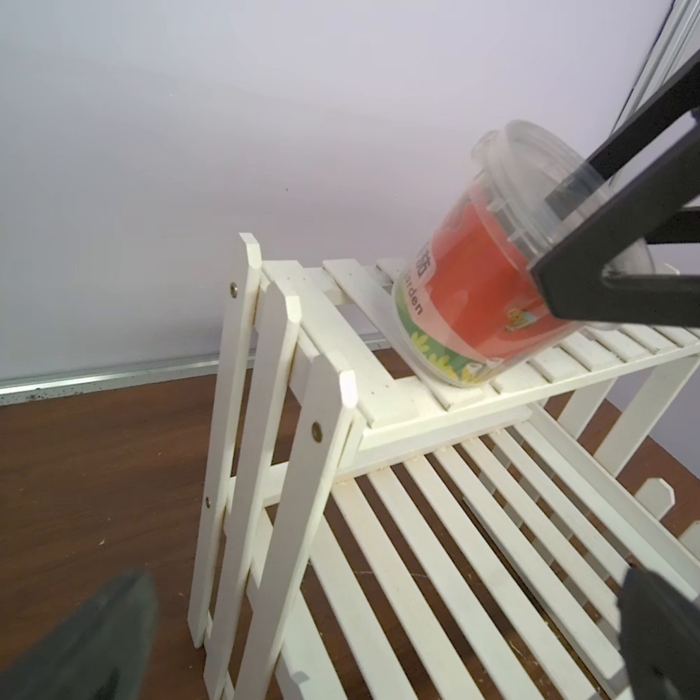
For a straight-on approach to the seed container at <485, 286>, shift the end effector 0.034m to the right and 0.031m up.
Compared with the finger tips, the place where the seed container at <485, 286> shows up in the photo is higher.
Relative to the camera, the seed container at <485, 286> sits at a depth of 0.141m.
